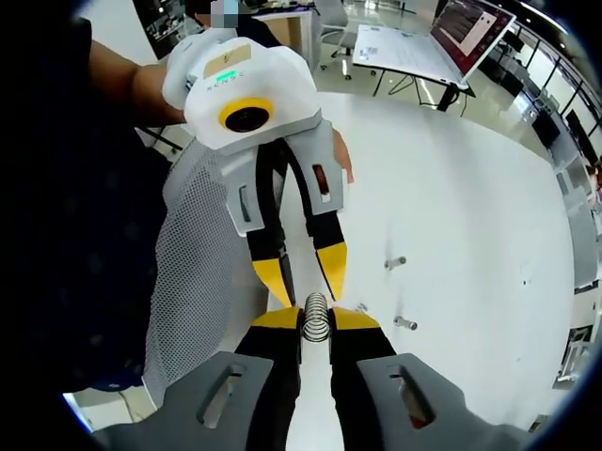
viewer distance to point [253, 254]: 14.3 cm.
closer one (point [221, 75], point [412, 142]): Point [221, 75].
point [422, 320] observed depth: 25.7 cm.
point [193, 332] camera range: 19.9 cm.
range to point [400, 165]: 35.9 cm.
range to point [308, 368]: 24.4 cm.
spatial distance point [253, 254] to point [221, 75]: 11.9 cm.
